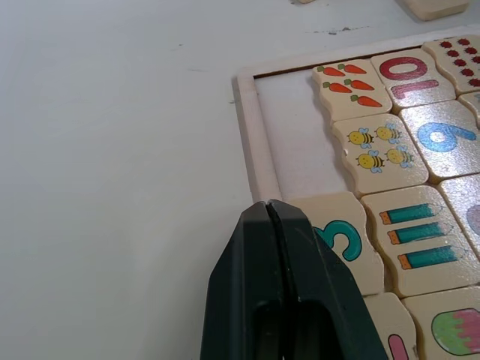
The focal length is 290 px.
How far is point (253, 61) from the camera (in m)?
0.162
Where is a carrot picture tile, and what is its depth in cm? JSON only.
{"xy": [349, 86], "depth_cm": 13.8}
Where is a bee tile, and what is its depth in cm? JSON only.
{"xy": [379, 149], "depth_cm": 11.8}
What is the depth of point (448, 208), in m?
0.103
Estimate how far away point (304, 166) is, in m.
0.121
